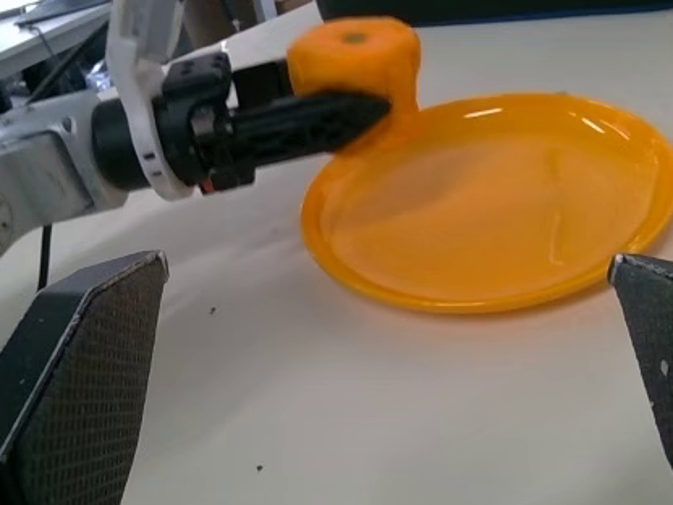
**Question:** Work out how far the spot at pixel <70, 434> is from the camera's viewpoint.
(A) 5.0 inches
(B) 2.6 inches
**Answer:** (B) 2.6 inches

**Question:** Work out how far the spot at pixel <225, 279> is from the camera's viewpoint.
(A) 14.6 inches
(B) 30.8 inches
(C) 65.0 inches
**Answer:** (A) 14.6 inches

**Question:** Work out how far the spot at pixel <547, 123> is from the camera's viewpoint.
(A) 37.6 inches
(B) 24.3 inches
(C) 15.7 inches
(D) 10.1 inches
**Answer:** (C) 15.7 inches

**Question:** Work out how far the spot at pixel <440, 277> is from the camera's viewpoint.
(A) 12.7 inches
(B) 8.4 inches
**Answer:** (A) 12.7 inches

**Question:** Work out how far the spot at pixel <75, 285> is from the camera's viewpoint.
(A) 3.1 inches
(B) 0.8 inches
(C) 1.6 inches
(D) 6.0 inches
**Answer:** (A) 3.1 inches

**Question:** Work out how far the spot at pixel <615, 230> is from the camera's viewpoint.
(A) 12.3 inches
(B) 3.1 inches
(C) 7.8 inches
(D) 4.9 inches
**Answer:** (A) 12.3 inches

